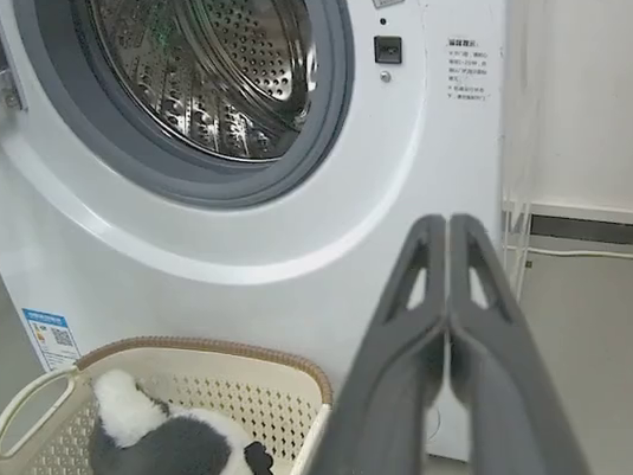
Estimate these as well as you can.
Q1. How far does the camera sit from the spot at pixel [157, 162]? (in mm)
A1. About 642 millimeters

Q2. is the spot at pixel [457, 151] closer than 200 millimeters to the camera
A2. No

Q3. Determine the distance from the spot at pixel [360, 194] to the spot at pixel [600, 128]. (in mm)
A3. About 579 millimeters

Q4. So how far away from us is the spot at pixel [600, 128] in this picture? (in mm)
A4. About 895 millimeters

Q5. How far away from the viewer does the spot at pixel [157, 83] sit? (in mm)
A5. About 704 millimeters

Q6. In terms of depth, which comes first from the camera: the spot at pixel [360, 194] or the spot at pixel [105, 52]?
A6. The spot at pixel [360, 194]

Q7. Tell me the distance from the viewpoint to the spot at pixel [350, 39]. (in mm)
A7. About 468 millimeters

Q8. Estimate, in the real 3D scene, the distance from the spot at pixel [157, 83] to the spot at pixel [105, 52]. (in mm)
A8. About 63 millimeters

